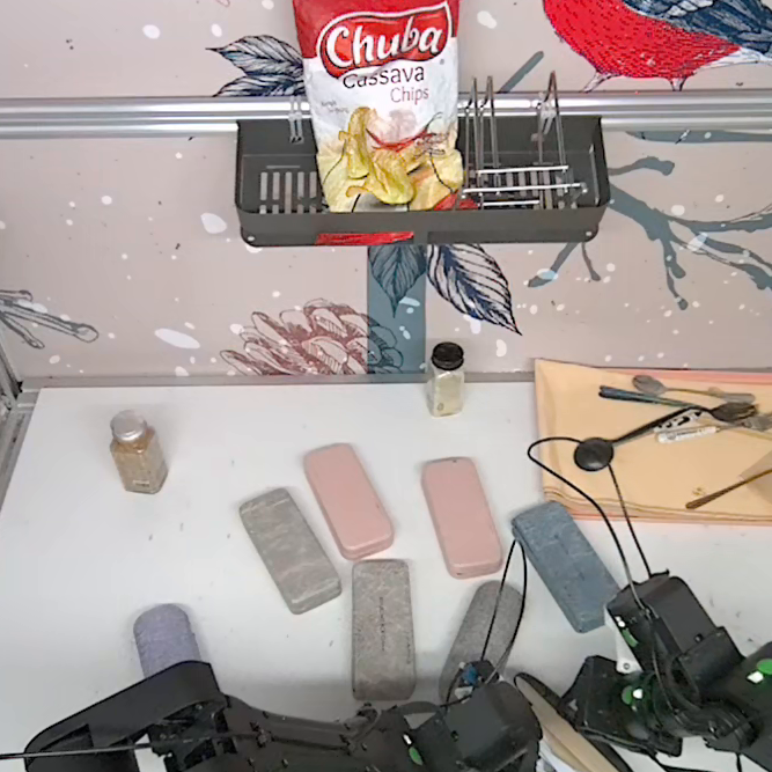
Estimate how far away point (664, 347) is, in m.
1.251
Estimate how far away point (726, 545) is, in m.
1.057
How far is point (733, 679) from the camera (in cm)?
60.3
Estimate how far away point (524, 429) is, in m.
1.168
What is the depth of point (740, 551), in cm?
105.2
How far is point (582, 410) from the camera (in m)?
1.191
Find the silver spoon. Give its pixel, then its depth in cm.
(647, 381), 121.4 cm
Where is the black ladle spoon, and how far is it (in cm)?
(594, 453), 113.4 cm
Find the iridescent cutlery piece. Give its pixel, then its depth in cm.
(604, 388), 121.6 cm
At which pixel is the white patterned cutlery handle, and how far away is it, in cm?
(686, 426), 116.4 cm
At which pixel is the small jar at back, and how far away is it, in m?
(449, 387), 1.148 m
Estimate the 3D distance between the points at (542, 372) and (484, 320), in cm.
11.4
